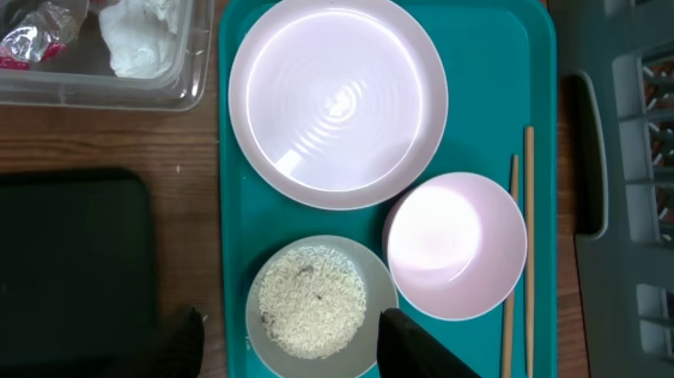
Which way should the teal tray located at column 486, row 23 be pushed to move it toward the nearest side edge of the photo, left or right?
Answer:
Right.
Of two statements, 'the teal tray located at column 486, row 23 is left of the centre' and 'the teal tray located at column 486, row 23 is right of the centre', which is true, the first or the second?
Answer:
The second.
